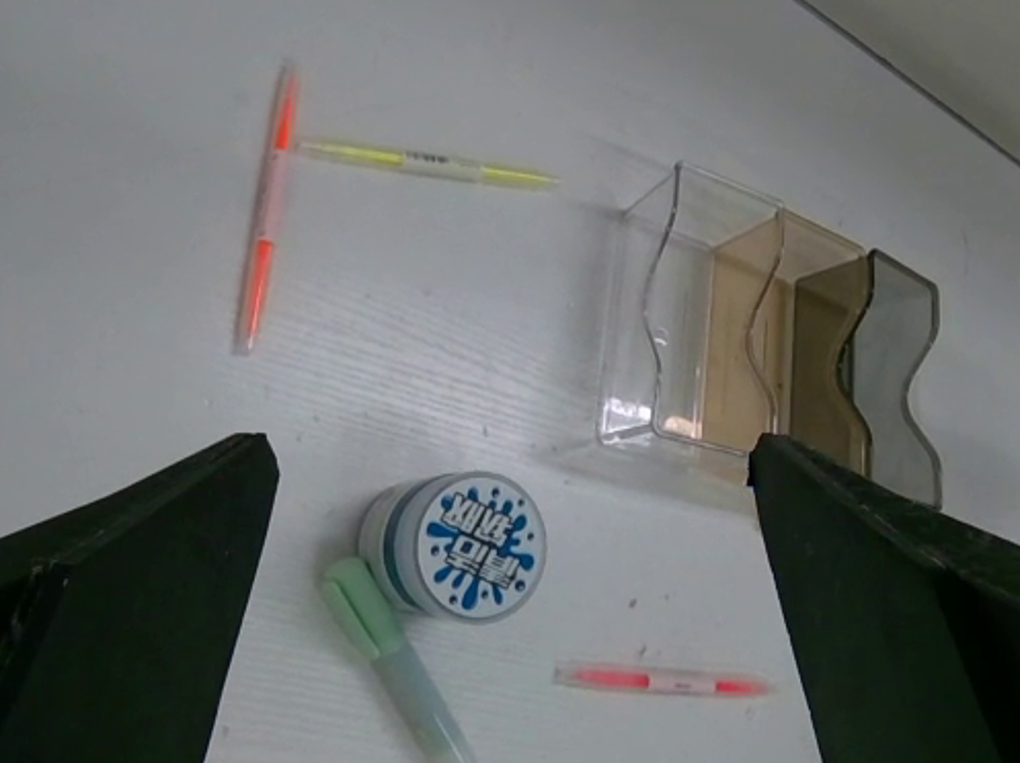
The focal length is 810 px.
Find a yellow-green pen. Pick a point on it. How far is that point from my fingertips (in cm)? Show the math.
Where the fingertips would meet: pixel (511, 449), depth: about 14.9 cm
Yellow-green pen: pixel (407, 161), depth: about 43.3 cm
Ahead = object depth - fingertip depth = 43.3 - 14.9 = 28.4 cm
Right of the fingertips: about -6.8 cm
Down from the fingertips: about -12.5 cm
Straight-line distance = sqrt(ahead^2 + right^2 + down^2) = sqrt(28.4^2 + (-6.8)^2 + (-12.5)^2) = 31.8 cm
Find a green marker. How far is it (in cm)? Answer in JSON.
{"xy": [354, 595], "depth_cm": 35.5}
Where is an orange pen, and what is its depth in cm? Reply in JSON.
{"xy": [288, 85], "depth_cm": 40.6}
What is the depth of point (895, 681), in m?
0.091
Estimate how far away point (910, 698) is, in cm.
8.8
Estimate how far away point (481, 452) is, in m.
0.424
